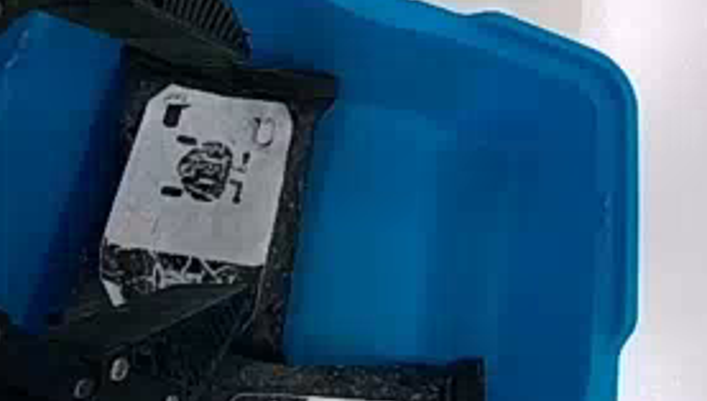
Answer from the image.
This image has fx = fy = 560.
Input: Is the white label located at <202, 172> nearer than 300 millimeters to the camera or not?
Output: yep
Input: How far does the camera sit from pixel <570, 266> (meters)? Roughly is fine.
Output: around 0.23 meters
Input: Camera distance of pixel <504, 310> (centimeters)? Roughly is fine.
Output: around 26 centimeters
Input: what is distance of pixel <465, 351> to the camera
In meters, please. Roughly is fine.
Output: around 0.26 meters
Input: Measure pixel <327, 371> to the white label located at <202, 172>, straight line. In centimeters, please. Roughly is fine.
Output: around 9 centimeters
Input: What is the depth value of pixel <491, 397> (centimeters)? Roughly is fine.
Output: around 25 centimeters
